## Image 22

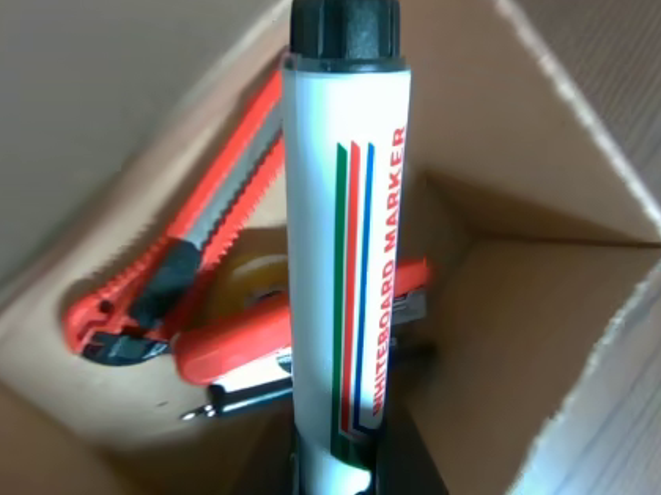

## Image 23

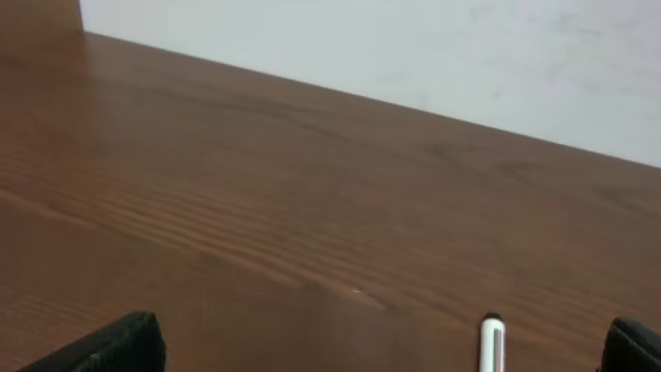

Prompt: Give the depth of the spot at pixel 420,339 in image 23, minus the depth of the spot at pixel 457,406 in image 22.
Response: 11.8cm

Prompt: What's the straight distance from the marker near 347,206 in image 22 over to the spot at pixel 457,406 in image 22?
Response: 14.5cm

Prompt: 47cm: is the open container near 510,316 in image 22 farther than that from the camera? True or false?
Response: false

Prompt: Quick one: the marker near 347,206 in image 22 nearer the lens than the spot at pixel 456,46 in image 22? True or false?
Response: true

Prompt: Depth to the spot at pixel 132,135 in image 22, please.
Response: 10.9cm

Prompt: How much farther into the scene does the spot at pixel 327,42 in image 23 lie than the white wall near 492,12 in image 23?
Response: 7.9cm

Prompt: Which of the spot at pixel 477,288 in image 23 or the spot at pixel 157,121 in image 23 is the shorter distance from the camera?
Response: the spot at pixel 477,288 in image 23

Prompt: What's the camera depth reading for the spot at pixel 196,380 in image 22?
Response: 17.2cm

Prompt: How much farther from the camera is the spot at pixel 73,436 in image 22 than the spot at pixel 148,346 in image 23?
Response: 9.9cm

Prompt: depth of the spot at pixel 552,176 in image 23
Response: 50.6cm

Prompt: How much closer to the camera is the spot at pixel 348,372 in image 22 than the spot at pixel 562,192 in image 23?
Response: 40.5cm

